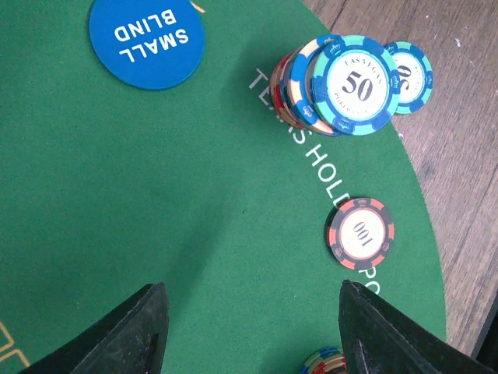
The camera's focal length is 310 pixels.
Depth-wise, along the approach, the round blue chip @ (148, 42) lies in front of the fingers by 3.1 inches.
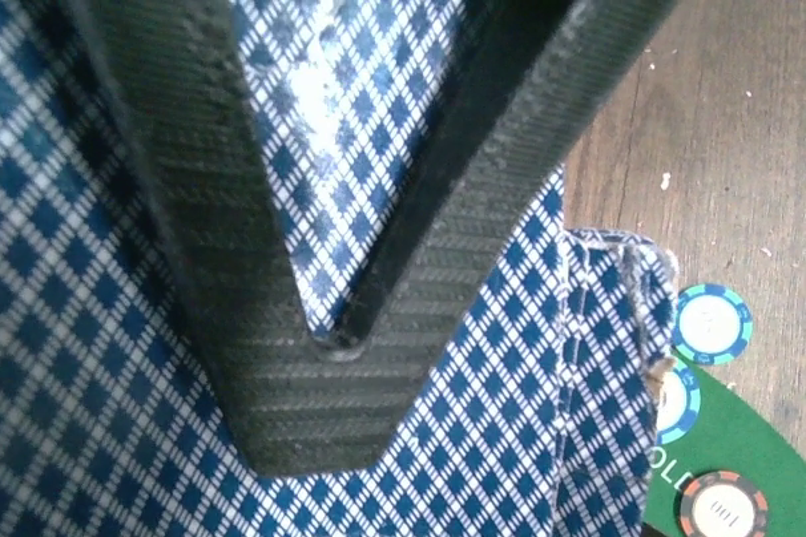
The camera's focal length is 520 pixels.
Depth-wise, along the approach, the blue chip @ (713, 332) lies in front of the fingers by 6.2 inches.
